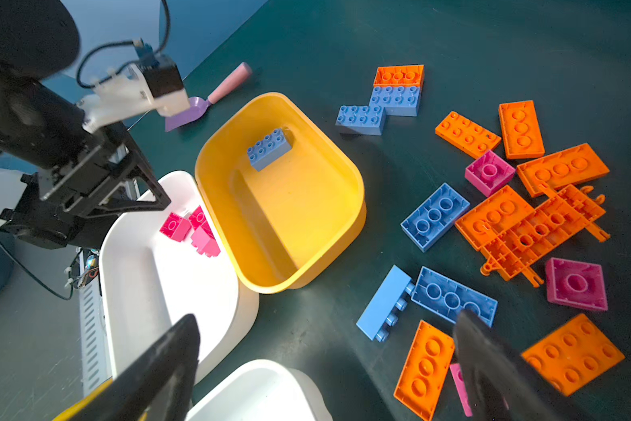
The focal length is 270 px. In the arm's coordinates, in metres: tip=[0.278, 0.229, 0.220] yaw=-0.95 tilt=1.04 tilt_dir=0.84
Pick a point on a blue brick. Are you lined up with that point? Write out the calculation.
Blue brick: pixel (446, 205)
Going straight down, the gripper lands at: (389, 336)
Gap right in the image: about 0.074 m
Gap up in the image: about 0.112 m
Image right, in the arm's axes = (cos(yaw), sin(yaw)) = (cos(-0.95), sin(-0.95)) = (0.582, -0.813)
Image up, in the arm's axes = (-sin(yaw), cos(yaw)) = (0.813, 0.582)
Move = gap right * image right + gap up * image up = 0.074 * (0.582, -0.813) + 0.112 * (0.813, 0.582) = (0.134, 0.005) m
New position = tip + move = (0.278, 0.229) + (0.134, 0.005) = (0.412, 0.234) m
Distance to move = sqrt(0.134^2 + 0.005^2) = 0.134 m
Lined up (within 0.02 m)? 0.134 >= 0.02, so no
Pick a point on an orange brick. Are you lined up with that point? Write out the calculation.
Orange brick: pixel (424, 371)
Going straight down, the gripper lands at: (389, 336)
Gap right in the image: about 0.026 m
Gap up in the image: about -0.025 m
Image right, in the arm's axes = (cos(yaw), sin(yaw)) = (cos(-0.95), sin(-0.95)) = (0.582, -0.813)
Image up, in the arm's axes = (-sin(yaw), cos(yaw)) = (0.813, 0.582)
Move = gap right * image right + gap up * image up = 0.026 * (0.582, -0.813) + (-0.025) * (0.813, 0.582) = (-0.005, -0.036) m
New position = tip + move = (0.278, 0.229) + (-0.005, -0.036) = (0.273, 0.193) m
Distance to move = sqrt((-0.005)^2 + (-0.036)^2) = 0.036 m
Lined up (within 0.02 m)? 0.036 >= 0.02, so no
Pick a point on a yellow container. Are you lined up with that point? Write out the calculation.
Yellow container: pixel (288, 213)
Going straight down, the gripper lands at: (389, 336)
Gap right in the image: about -0.117 m
Gap up in the image: about 0.137 m
Image right, in the arm's axes = (cos(yaw), sin(yaw)) = (cos(-0.95), sin(-0.95)) = (0.582, -0.813)
Image up, in the arm's axes = (-sin(yaw), cos(yaw)) = (0.813, 0.582)
Move = gap right * image right + gap up * image up = -0.117 * (0.582, -0.813) + 0.137 * (0.813, 0.582) = (0.043, 0.175) m
New position = tip + move = (0.278, 0.229) + (0.043, 0.175) = (0.321, 0.404) m
Distance to move = sqrt(0.043^2 + 0.175^2) = 0.180 m
Lined up (within 0.02 m)? 0.180 >= 0.02, so no
